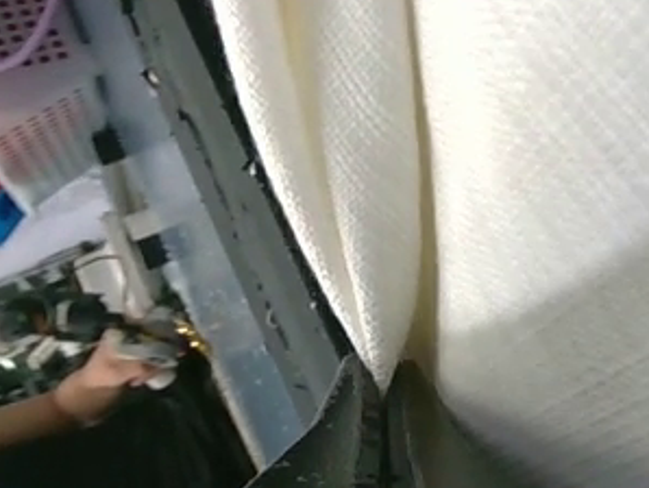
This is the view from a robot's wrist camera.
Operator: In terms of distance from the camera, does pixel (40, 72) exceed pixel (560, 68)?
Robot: yes
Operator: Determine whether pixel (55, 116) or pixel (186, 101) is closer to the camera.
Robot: That would be pixel (186, 101).
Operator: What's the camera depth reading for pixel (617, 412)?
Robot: It's 10.4cm away.
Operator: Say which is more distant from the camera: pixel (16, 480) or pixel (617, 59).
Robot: Pixel (16, 480) is the farther one.
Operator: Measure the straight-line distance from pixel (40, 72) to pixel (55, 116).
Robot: I'd say 4.3cm.
